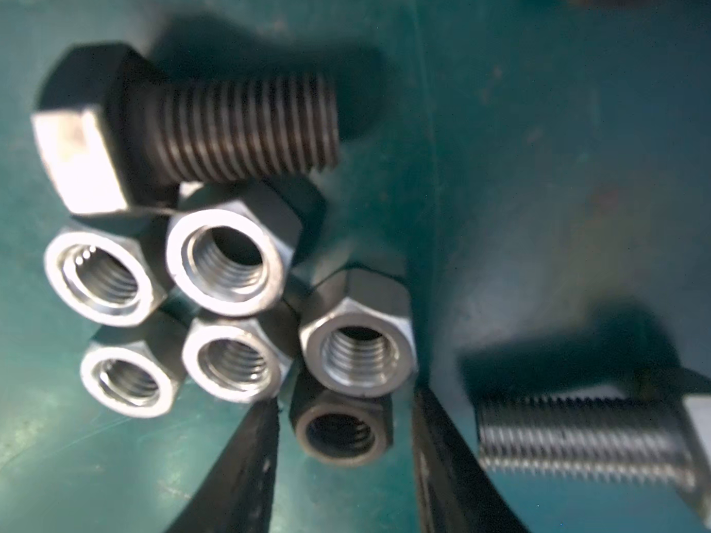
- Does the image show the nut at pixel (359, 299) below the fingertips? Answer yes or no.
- no
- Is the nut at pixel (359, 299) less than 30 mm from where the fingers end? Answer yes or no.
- no
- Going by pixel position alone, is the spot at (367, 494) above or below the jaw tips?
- below
